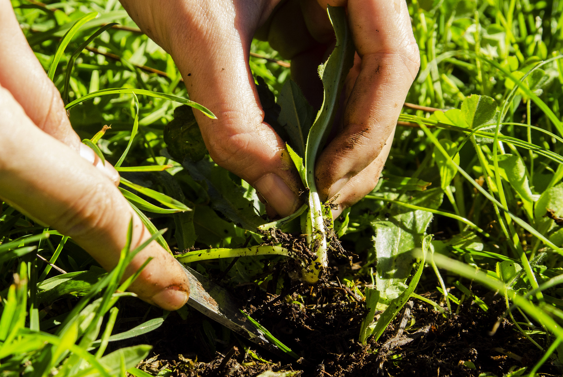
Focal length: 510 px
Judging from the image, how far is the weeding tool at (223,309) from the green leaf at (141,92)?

67 mm

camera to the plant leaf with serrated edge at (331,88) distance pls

171 mm

